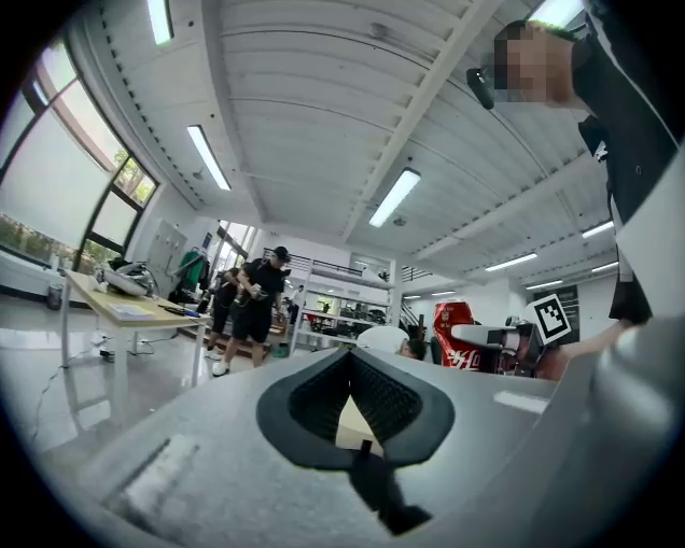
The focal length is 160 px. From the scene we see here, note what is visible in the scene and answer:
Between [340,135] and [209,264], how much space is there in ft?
14.78

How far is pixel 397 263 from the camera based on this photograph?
12.795ft

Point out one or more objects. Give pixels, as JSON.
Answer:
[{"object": "can", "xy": [451, 317]}]

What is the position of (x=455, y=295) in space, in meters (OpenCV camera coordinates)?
(3.868, 0.771, 4.920)

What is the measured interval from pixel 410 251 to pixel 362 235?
52.41 inches

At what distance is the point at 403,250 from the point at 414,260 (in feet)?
1.32

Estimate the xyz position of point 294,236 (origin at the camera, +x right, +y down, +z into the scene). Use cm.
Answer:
(-110.8, -86.8, 360.9)

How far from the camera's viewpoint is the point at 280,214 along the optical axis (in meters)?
3.34

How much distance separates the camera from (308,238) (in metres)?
3.66

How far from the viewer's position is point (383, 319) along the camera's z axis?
301.8 centimetres

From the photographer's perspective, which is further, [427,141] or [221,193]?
[221,193]

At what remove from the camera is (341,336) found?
10.163ft

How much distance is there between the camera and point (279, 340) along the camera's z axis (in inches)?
128.63

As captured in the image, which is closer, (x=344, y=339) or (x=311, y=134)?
(x=311, y=134)

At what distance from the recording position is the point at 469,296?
4437 millimetres

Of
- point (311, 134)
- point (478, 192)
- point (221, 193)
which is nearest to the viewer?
point (311, 134)

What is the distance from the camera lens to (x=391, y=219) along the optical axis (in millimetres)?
2810

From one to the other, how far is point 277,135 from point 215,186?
2.05 m
